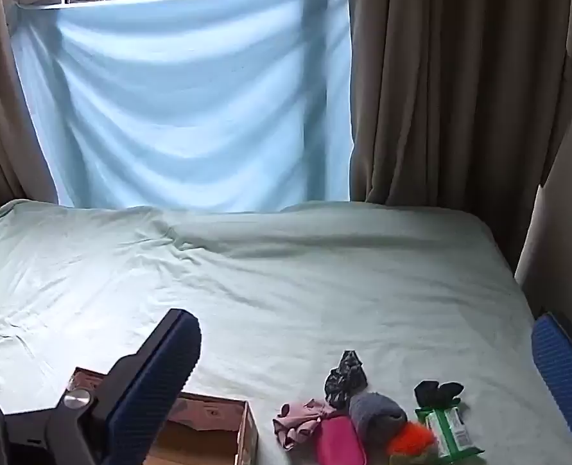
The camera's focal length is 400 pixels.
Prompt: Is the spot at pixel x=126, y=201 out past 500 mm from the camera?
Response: Yes

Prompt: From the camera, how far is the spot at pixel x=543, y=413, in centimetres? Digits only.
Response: 49.5

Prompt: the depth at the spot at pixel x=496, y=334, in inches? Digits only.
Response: 25.6

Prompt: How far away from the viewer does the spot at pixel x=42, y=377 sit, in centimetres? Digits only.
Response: 64.7

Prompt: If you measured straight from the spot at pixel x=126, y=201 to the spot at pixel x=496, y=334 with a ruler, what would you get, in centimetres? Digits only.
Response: 122.9

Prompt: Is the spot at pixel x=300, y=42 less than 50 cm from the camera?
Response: No

